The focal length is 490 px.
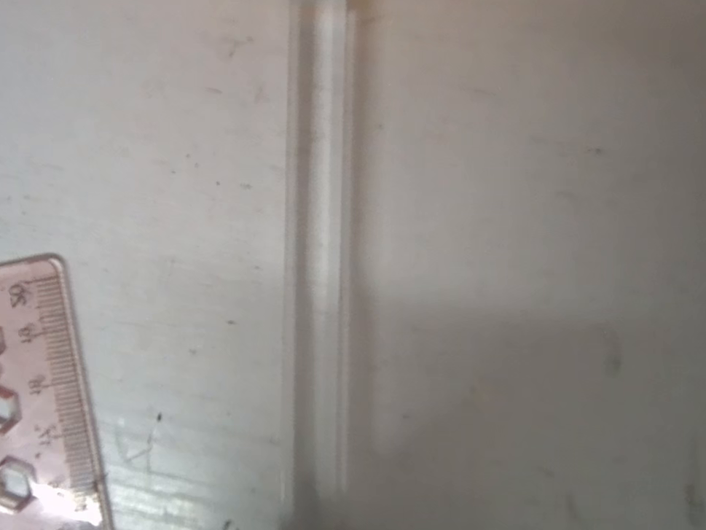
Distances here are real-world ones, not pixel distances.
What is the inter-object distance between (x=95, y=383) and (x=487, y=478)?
81 mm

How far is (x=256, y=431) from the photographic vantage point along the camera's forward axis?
96 mm

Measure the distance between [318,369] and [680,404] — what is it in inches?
2.76

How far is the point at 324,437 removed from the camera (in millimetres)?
97

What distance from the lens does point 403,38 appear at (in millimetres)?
98

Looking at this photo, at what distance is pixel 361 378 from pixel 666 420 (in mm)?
59

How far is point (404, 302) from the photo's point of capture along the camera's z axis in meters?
0.098

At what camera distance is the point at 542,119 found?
10.0cm

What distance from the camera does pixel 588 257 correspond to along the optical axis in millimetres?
100

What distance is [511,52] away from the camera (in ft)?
0.327

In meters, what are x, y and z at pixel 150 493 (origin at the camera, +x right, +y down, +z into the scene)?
(-0.042, 0.044, 0.095)

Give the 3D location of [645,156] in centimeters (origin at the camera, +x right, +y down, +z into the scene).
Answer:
(5.4, -1.9, 10.1)

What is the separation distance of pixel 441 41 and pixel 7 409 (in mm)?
111

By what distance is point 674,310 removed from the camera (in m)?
0.101

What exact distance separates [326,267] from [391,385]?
0.025 metres

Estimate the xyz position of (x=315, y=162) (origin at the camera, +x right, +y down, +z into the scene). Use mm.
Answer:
(-8, -18, 97)

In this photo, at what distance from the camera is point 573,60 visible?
3.95 inches
